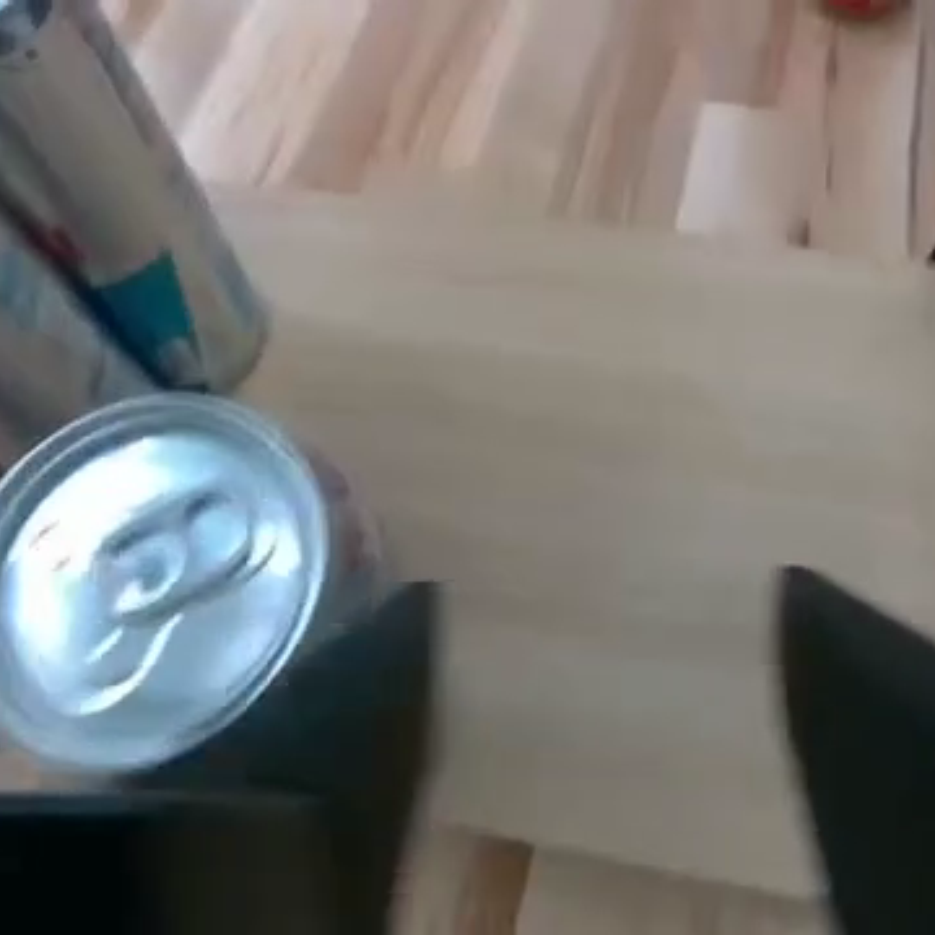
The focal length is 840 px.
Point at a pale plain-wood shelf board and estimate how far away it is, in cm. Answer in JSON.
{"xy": [632, 414], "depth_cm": 26.3}
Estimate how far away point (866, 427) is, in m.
0.257
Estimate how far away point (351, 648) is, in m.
0.083
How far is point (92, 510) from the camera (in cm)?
12.5
